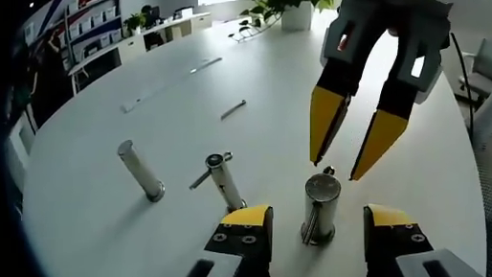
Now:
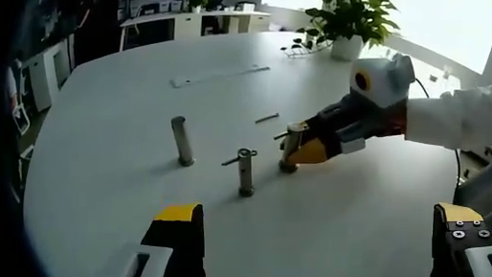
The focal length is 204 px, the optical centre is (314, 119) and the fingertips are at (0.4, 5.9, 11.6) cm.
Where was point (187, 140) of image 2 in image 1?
[146, 168]
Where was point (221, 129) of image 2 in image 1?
[184, 141]
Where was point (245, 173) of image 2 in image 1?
[226, 188]
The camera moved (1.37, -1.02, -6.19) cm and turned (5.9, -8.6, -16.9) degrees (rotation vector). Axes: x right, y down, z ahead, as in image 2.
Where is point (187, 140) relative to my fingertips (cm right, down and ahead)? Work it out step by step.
Match in image 1: (146, 168)
Lens distortion: too large to triangulate
Depth ≈ 21.8 cm
Right of the camera ≈ -15.8 cm
Down from the camera ≈ 2.6 cm
From the fingertips = (right, down, depth) − fingertips = (-15.8, 2.6, 21.8) − (0.4, 5.9, 11.6) = (-16.2, -3.3, 10.2) cm
Would the fingertips close on that exact spot? no
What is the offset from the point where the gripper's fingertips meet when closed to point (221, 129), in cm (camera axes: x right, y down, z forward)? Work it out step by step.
Match in image 1: (184, 141)
Lens distortion: too large to triangulate
Depth ≈ 30.7 cm
Right of the camera ≈ -15.1 cm
Down from the camera ≈ 1.7 cm
From the fingertips = (right, down, depth) − fingertips = (-15.1, 1.7, 30.7) − (0.4, 5.9, 11.6) = (-15.5, -4.2, 19.1) cm
Would the fingertips close on that exact spot? no
